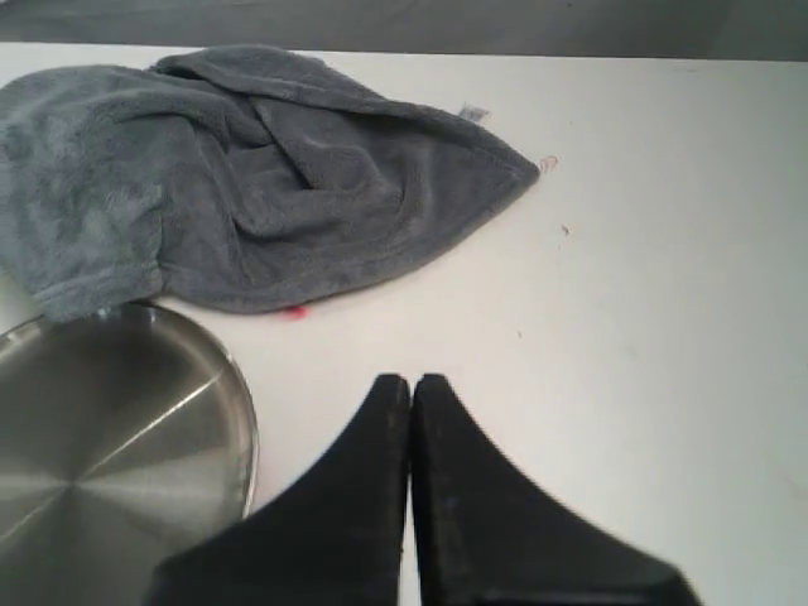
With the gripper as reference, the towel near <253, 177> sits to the left.
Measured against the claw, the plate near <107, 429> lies left.
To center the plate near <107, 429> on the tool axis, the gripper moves 0.21 meters left and 0.18 meters down.
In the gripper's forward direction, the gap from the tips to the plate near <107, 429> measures 0.28 meters.
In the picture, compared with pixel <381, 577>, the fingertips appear higher.
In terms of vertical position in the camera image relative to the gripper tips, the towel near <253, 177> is further up.
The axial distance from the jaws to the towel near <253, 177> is 0.43 meters.
